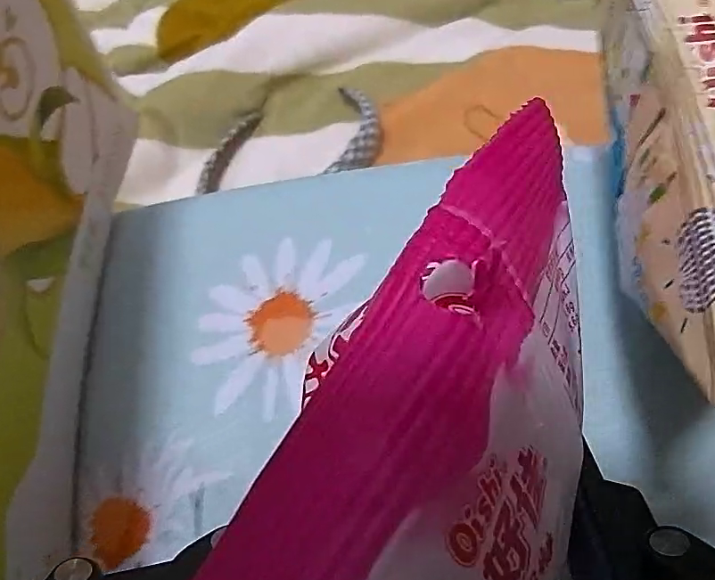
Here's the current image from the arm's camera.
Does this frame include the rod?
No
Point to a pink snack bag, then give the depth in metres. (Use "none" if it's out of view.)
(418,465), 0.051 m
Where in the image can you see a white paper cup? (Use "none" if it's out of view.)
none
Distance from camera to pixel (170,216): does it exceed 0.4 m?
No
